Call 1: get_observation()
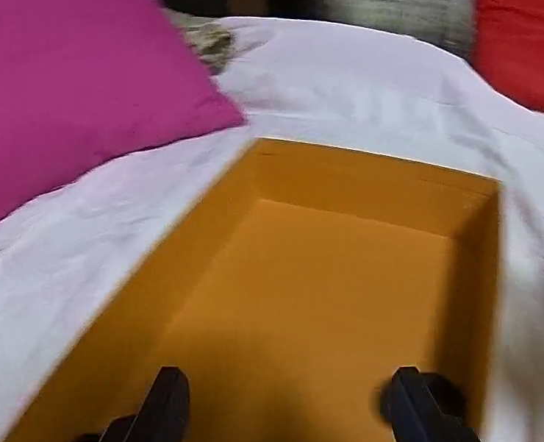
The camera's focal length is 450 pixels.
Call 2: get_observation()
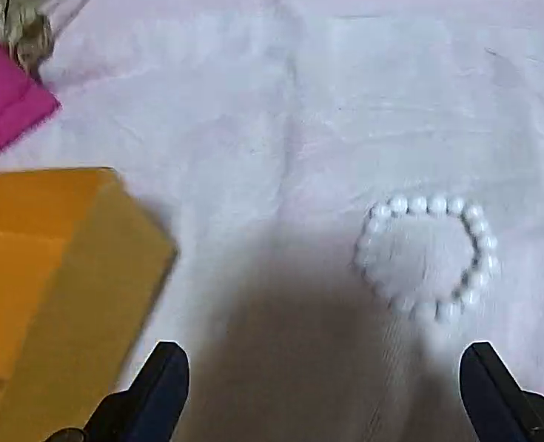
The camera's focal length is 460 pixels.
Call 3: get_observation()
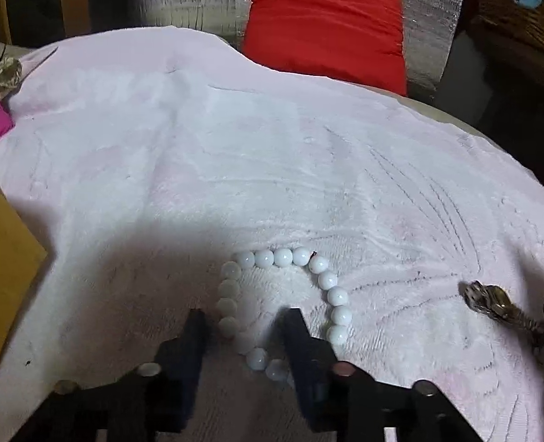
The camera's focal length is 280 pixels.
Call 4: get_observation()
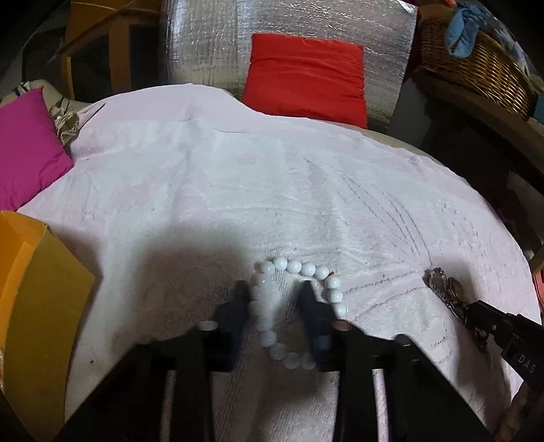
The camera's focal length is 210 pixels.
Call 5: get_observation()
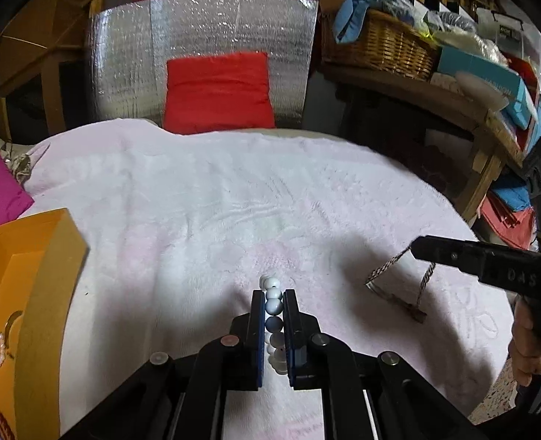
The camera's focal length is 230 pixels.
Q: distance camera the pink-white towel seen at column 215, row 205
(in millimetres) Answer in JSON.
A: {"answer_mm": 300}
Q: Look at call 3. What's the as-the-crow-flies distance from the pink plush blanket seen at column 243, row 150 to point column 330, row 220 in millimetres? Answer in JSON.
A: {"answer_mm": 98}
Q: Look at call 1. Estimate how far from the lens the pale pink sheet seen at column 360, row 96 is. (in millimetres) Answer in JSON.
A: {"answer_mm": 626}
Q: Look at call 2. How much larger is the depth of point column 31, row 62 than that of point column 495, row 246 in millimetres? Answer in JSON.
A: {"answer_mm": 373}
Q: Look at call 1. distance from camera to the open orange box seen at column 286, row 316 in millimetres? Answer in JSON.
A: {"answer_mm": 288}
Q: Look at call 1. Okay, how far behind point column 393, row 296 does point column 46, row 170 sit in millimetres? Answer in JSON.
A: {"answer_mm": 144}
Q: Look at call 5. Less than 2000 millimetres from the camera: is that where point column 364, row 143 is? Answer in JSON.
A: {"answer": true}
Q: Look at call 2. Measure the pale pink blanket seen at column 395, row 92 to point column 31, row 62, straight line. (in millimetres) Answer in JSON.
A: {"answer_mm": 521}
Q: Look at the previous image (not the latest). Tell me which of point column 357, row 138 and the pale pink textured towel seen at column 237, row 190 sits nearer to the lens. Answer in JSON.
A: {"answer": "pale pink textured towel seen at column 237, row 190"}
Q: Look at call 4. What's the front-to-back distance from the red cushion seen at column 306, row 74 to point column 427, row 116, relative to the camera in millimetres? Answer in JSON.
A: {"answer_mm": 140}
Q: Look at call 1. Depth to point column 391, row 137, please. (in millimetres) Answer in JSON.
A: {"answer_mm": 543}
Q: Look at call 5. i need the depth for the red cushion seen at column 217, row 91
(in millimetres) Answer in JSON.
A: {"answer_mm": 713}
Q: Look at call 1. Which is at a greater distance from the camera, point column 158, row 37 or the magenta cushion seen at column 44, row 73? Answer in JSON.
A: {"answer": "point column 158, row 37"}
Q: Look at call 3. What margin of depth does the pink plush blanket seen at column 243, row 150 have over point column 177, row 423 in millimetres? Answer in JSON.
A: {"answer_mm": 166}
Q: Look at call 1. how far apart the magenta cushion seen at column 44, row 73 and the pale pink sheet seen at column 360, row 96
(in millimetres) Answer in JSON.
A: {"answer_mm": 422}
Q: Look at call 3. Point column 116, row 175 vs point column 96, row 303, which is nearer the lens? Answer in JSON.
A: {"answer": "point column 96, row 303"}
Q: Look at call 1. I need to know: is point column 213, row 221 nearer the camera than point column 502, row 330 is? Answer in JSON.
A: {"answer": false}
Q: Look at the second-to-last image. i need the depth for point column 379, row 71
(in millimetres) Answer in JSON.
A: {"answer_mm": 550}
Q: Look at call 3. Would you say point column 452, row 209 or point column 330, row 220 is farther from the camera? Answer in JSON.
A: {"answer": "point column 452, row 209"}
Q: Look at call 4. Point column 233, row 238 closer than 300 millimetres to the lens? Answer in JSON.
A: {"answer": true}
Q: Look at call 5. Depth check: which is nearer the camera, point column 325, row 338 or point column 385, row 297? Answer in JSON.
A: {"answer": "point column 325, row 338"}
